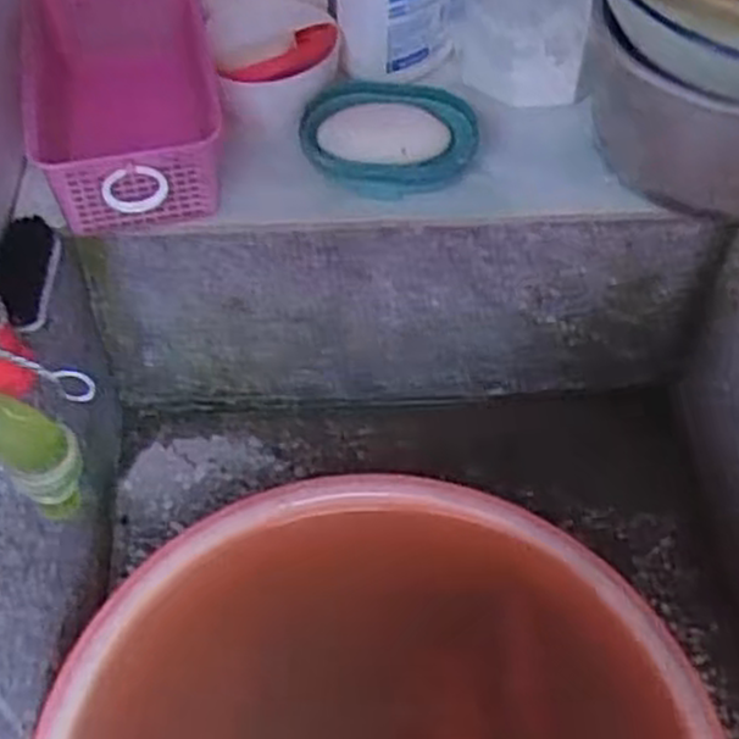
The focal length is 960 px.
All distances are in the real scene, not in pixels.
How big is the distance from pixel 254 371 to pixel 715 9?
0.392 meters

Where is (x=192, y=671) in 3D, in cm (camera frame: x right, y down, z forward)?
(-10.0, 17.1, 54.4)

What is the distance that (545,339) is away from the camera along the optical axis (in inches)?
28.46

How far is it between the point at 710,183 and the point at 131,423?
45.3 cm

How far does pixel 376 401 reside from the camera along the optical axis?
76.4cm

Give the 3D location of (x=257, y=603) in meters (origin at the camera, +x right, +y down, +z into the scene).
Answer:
(-0.066, 0.137, 0.565)

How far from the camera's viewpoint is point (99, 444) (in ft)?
2.131

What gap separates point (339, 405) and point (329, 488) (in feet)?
0.599

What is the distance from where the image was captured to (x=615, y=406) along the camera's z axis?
0.769 meters

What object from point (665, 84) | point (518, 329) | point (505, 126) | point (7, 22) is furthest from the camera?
point (518, 329)

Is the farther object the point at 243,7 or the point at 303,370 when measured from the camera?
the point at 303,370

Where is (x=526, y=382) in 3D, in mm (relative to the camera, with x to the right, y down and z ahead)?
(122, 10, 759)

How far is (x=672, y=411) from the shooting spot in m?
0.758

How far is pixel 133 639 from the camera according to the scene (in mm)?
537

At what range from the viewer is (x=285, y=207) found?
0.590 m

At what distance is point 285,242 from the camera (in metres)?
0.638

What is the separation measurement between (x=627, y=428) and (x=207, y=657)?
38.1 centimetres

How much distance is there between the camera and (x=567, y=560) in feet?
1.848

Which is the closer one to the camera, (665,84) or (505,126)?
(665,84)

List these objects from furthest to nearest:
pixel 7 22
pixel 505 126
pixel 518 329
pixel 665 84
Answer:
pixel 518 329 > pixel 505 126 > pixel 7 22 > pixel 665 84

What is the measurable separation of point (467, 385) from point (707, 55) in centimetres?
33.6

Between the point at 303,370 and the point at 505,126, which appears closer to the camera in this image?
the point at 505,126

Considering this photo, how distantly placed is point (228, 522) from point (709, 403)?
0.356 meters
